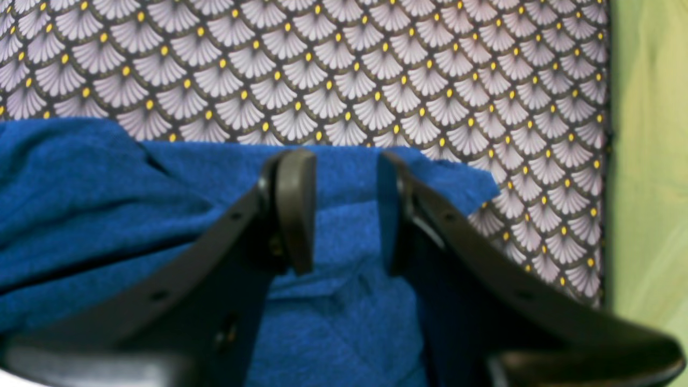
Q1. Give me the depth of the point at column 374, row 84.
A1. That's 22.2cm.

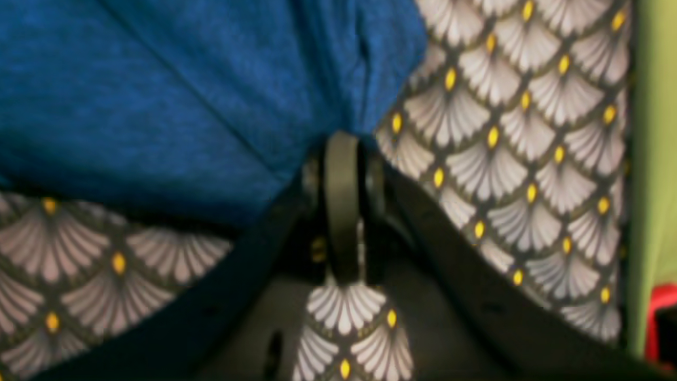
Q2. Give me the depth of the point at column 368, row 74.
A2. That's 11.8cm.

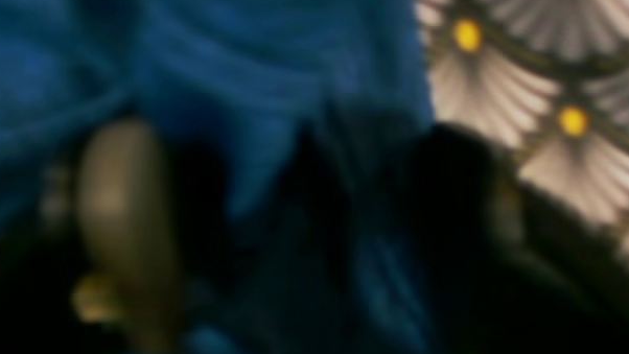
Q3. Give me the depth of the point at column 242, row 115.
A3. That's 9.3cm.

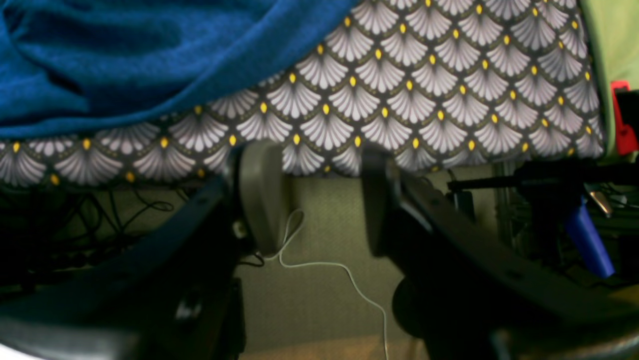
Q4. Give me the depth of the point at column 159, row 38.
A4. That's 15.8cm.

